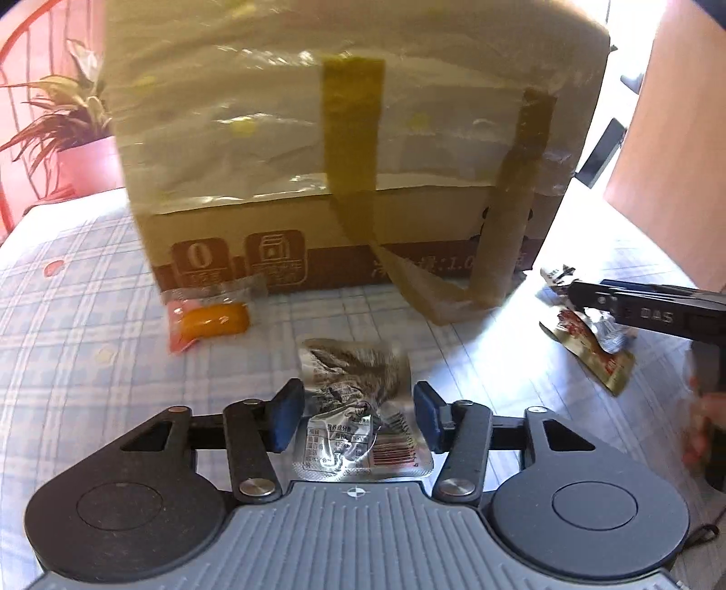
Which is the closer of the two, the spot at (316, 163) or the spot at (557, 260)?

spot at (316, 163)

Which is the closer of the two, the spot at (364, 449) or the spot at (237, 350)?

spot at (364, 449)

Which is the closer of the two, the spot at (354, 85) or the spot at (543, 111)?

spot at (354, 85)

Give the depth of the spot at (328, 200) relative to the camera. I need it in centimetres. Digits only.

17.0

What's the length of the vector from the spot at (354, 85) to the spot at (364, 449)? I need it in centimetres. Digits only.

16.1

How far apart are the spot at (328, 200) and the spot at (557, 260) in real space, point to point? I need it in centimetres. Digits only.

24.4

Can you estimate how far the spot at (237, 350) is from the spot at (316, 163)? I need it in centimetres. Digits only.

11.3

